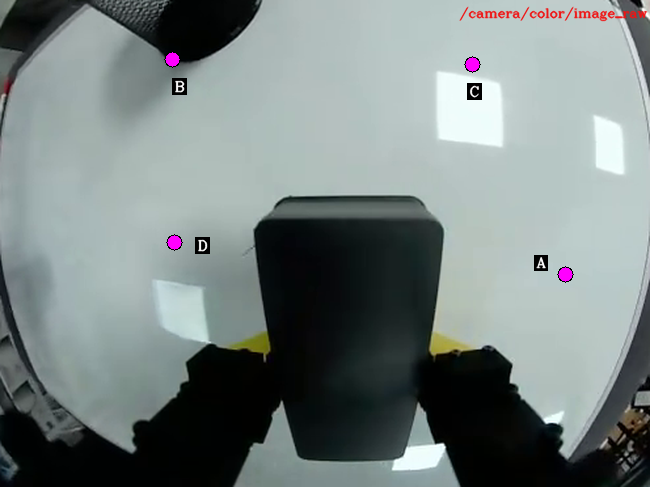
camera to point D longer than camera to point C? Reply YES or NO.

YES

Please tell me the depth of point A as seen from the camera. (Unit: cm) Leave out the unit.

13.1

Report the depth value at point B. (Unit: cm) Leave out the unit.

13.2

